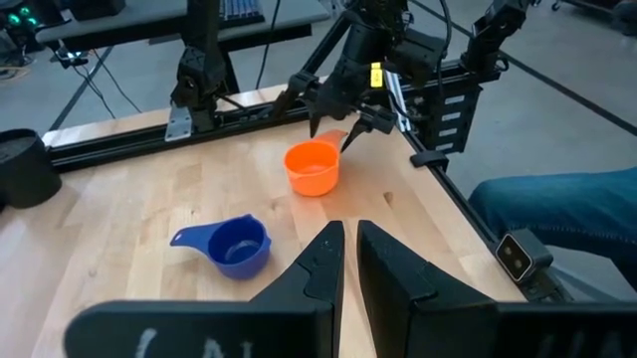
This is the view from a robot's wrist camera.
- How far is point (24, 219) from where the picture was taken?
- 53.9 centimeters.
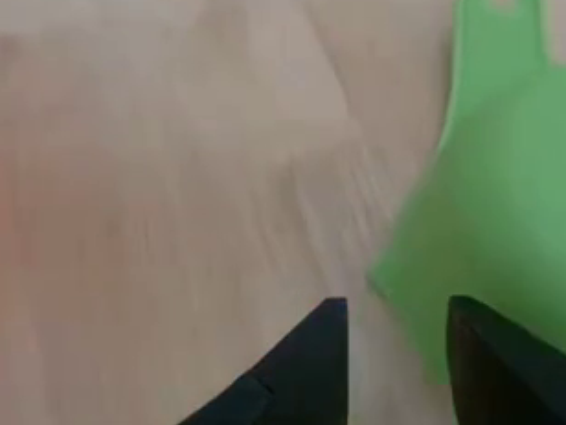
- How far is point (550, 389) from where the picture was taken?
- 6.7 centimeters.
